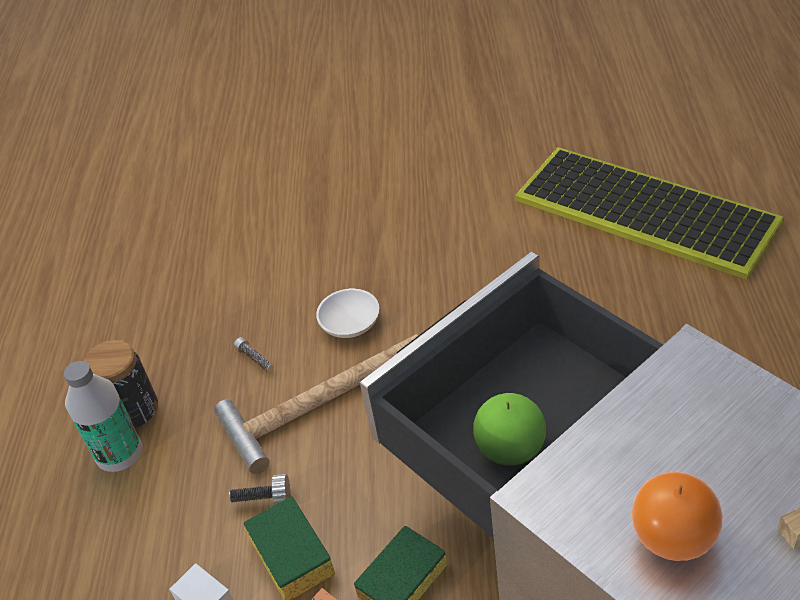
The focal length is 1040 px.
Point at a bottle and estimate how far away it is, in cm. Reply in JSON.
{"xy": [101, 418], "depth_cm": 121.9}
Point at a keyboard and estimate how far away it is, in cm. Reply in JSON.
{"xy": [652, 211], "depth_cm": 148.2}
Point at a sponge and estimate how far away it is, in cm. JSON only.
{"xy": [402, 569], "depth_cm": 111.5}
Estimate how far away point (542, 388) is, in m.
1.15
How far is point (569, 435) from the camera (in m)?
0.97
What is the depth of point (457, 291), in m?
1.44
